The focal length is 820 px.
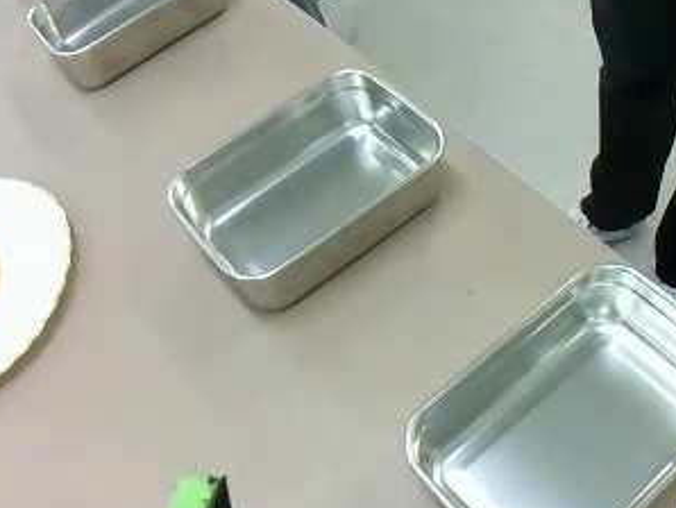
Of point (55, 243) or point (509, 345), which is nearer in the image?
point (509, 345)

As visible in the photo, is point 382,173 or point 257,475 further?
point 382,173

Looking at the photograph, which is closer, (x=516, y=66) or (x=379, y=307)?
(x=379, y=307)

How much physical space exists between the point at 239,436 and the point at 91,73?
399mm

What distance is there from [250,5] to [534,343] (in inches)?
18.99

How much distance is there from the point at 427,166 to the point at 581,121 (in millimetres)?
1374

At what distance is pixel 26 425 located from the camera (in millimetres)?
563

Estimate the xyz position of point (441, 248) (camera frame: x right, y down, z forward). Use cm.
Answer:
(7.4, -0.4, 58.4)

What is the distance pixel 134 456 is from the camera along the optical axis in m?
0.533

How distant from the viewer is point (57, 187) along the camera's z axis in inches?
27.48

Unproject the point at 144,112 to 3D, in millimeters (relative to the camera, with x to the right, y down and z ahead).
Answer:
(-179, -130, 732)

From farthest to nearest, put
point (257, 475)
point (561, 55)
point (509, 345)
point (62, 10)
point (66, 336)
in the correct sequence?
1. point (561, 55)
2. point (62, 10)
3. point (66, 336)
4. point (257, 475)
5. point (509, 345)

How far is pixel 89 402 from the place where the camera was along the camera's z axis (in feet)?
1.854

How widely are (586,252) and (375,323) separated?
156 mm

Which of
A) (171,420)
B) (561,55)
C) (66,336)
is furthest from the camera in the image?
(561,55)

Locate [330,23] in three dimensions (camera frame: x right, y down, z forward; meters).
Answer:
(-0.028, -0.639, 2.217)

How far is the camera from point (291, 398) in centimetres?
53.8

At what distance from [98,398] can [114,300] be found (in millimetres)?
82

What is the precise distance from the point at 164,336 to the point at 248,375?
0.076 m

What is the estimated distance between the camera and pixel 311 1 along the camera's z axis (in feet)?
5.888

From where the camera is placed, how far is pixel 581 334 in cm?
50.8

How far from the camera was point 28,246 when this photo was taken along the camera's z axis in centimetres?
65.2

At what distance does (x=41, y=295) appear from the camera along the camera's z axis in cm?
61.2
